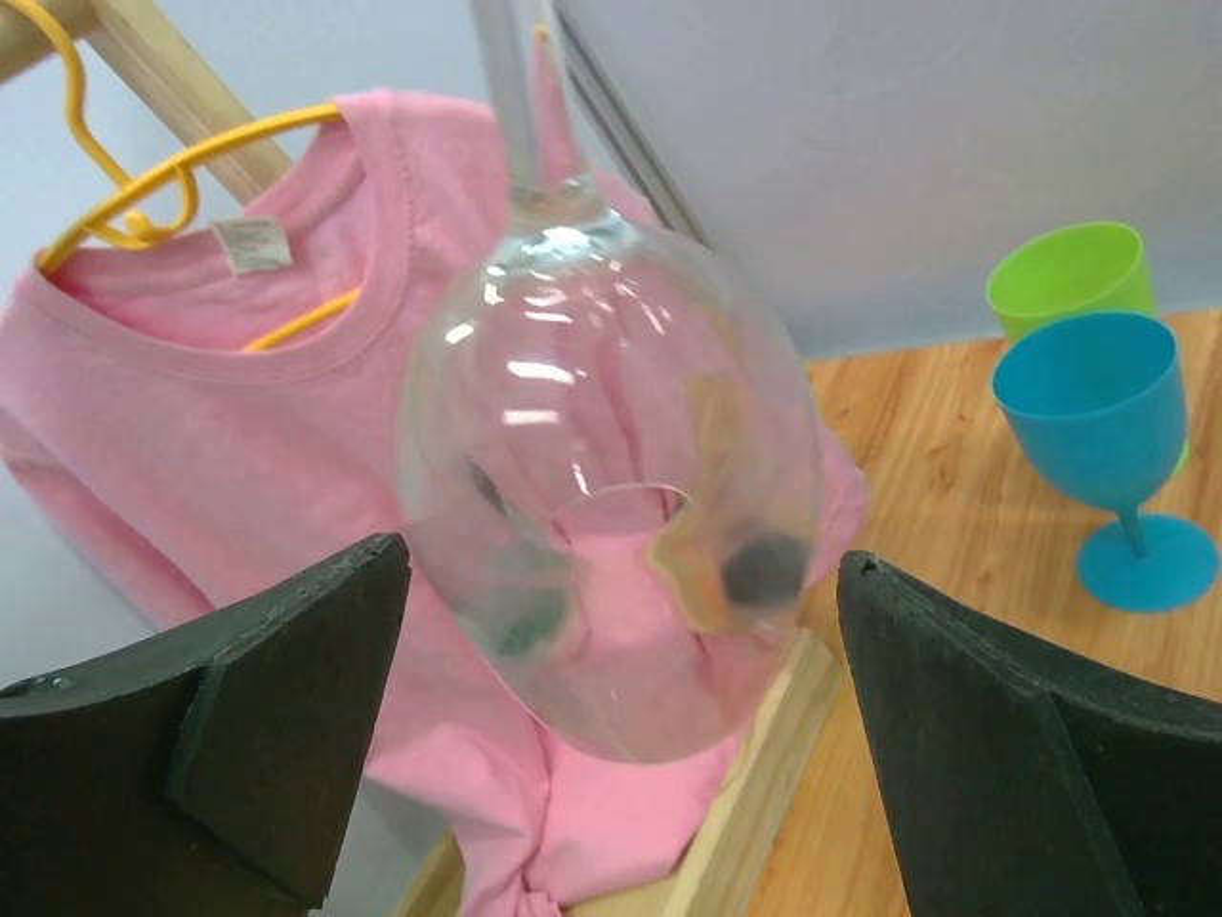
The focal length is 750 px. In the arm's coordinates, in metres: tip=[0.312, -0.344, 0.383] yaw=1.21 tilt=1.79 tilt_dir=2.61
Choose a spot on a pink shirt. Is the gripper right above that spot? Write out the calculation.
Pink shirt: at (205, 469)
Where the gripper would land: below the image
Gap right in the image: about -0.277 m
Gap up in the image: about 0.230 m
Image right, in the arm's axes = (cos(yaw), sin(yaw)) = (cos(1.21), sin(1.21)) = (0.353, 0.936)
Image up, in the arm's axes = (-sin(yaw), cos(yaw)) = (-0.936, 0.353)
Move = gap right * image right + gap up * image up = -0.277 * (0.353, 0.936) + 0.230 * (-0.936, 0.353) = (-0.313, -0.178) m
Target = tip + move = (0.312, -0.344) + (-0.313, -0.178) = (-0.001, -0.522) m
Length of the move = sqrt((-0.313)^2 + (-0.178)^2) = 0.360 m
Lined up (within 0.02 m)? 0.360 >= 0.02, so no
